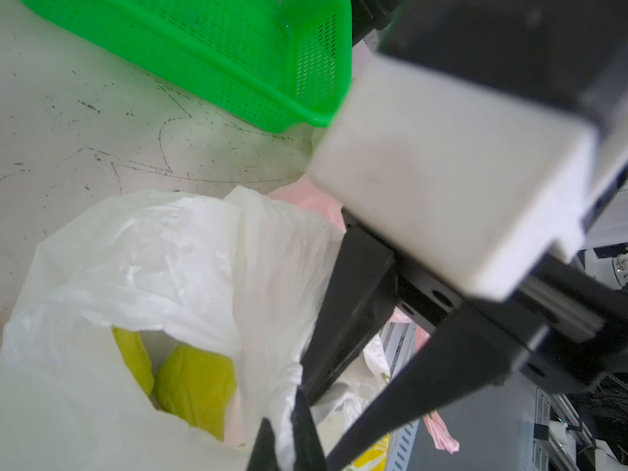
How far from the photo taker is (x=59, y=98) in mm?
261

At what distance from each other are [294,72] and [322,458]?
0.481 meters

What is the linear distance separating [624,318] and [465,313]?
1.52 inches

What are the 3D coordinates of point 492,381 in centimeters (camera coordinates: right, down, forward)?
(5.1, 3.9, 9.2)

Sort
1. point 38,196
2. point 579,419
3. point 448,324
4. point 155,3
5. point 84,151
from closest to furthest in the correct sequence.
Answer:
point 448,324
point 38,196
point 84,151
point 155,3
point 579,419

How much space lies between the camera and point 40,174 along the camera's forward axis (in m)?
0.241

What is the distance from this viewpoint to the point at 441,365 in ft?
0.321

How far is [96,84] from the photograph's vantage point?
0.930ft

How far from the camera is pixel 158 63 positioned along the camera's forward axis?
0.300 m

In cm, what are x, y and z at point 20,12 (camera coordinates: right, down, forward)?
(-26.8, -19.0, 25.4)

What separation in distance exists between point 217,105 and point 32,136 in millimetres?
184

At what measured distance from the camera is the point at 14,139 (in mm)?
234

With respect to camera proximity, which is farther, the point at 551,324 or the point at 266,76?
the point at 266,76

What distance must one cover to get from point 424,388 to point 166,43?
317 millimetres

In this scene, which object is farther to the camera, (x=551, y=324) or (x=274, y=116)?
(x=274, y=116)

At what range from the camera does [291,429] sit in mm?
76

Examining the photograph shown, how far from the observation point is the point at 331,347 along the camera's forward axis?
0.371 feet

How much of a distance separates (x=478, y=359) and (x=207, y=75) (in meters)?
0.323

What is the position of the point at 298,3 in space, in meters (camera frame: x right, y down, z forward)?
(-0.025, -0.325, 0.456)

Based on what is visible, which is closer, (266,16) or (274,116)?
(274,116)

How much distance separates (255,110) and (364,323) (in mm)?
300

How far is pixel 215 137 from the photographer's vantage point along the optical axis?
35.9 cm

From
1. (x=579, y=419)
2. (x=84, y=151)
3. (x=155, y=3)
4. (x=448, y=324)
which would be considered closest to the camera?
(x=448, y=324)
